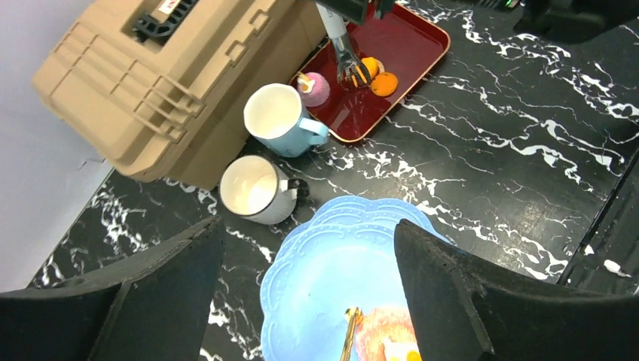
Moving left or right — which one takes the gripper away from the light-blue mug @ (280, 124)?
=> right
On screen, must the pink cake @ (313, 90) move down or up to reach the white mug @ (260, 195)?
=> down
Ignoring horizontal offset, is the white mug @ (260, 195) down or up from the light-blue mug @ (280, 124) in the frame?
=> down
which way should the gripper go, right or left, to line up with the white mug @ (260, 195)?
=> left
